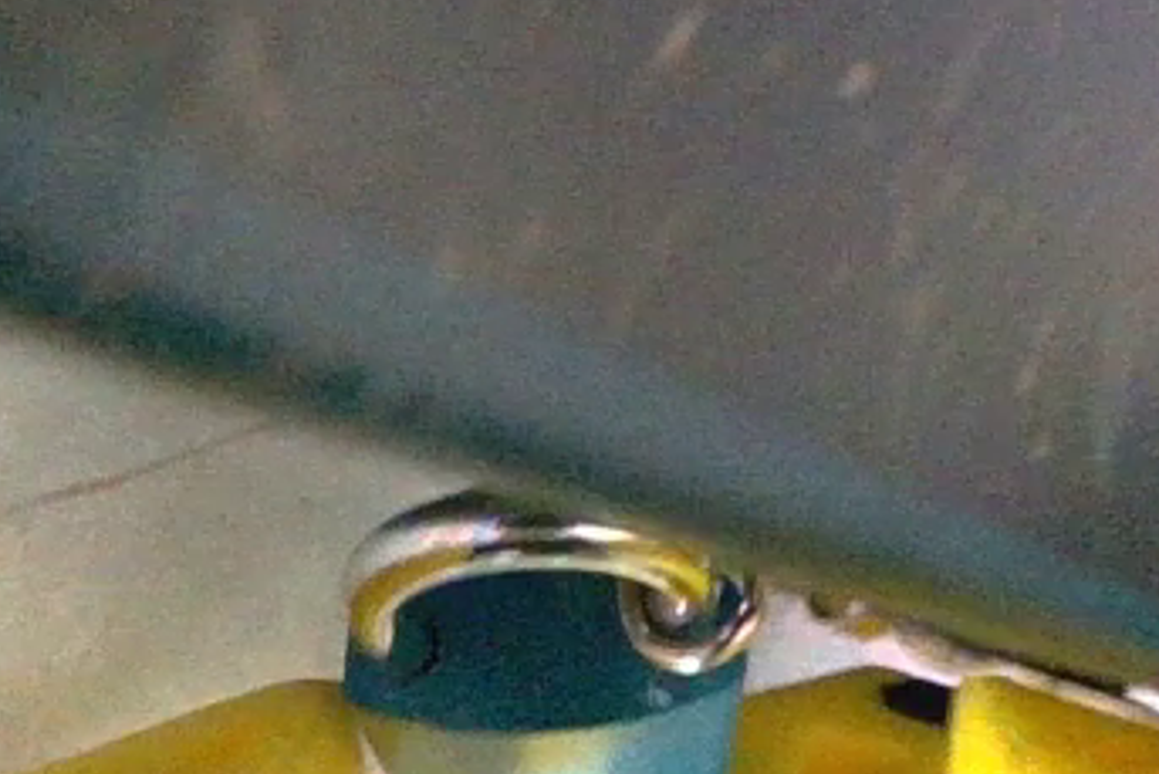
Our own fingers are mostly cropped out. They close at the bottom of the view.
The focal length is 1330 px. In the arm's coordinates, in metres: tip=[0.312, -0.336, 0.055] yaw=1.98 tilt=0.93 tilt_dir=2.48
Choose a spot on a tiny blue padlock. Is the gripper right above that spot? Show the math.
Tiny blue padlock: pixel (545, 667)
Spot straight below the gripper: (654, 749)
Offset right in the image ≈ -0.011 m
Offset up in the image ≈ 0.009 m
Image right, in the arm's axes = (cos(yaw), sin(yaw)) = (cos(1.98), sin(1.98)) = (-0.398, 0.917)
Image up, in the arm's axes = (-sin(yaw), cos(yaw)) = (-0.917, -0.398)
Move = offset right · image right + offset up · image up = -0.011 · (-0.398, 0.917) + 0.009 · (-0.917, -0.398) = (-0.004, -0.014) m
Goal = tip + move = (0.312, -0.336) + (-0.004, -0.014) = (0.308, -0.350) m
Length of the move = √((-0.004)² + (-0.014)²) = 0.015 m
Lined up (within 0.02 m)? 0.015 < 0.02, so yes
